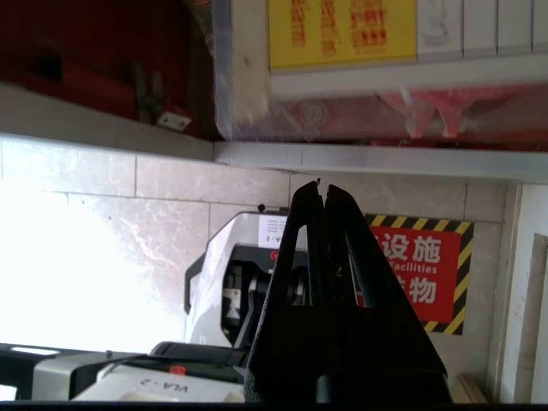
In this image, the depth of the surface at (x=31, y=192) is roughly 1.6 m.
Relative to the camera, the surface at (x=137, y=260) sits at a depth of 1.5 m.
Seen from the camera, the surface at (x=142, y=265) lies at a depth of 1.5 m.
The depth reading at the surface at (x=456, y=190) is 1.2 m.
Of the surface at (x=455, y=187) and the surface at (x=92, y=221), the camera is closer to the surface at (x=455, y=187).
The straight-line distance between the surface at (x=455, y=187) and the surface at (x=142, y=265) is 1.2 m.
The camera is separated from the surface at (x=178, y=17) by 0.4 m.
